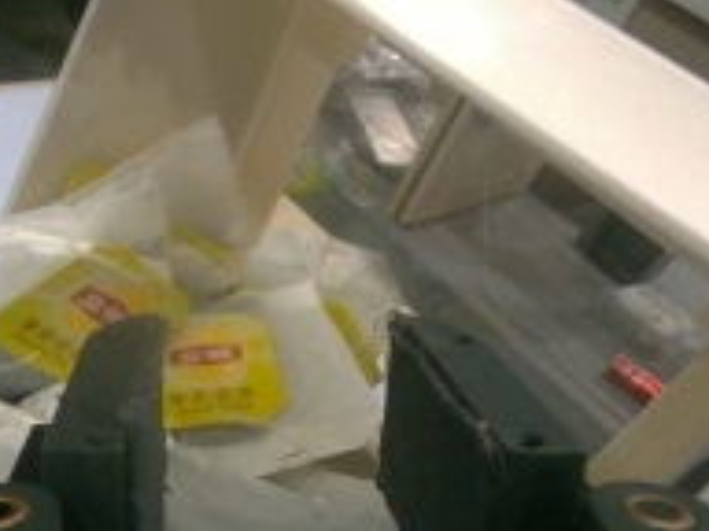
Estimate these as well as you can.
Input: From the camera, how far is the point at <552, 53>, in metres?
Output: ~0.142 m
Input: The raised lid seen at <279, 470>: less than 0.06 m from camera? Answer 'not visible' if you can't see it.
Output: not visible
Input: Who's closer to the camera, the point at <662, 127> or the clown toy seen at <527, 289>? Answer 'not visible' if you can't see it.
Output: not visible
Input: Where in the image do you see a yellow-labelled tea bag, and how far from the camera (in metres)? Answer 'not visible' if you can't see it.
Output: <204, 377>, 0.156 m
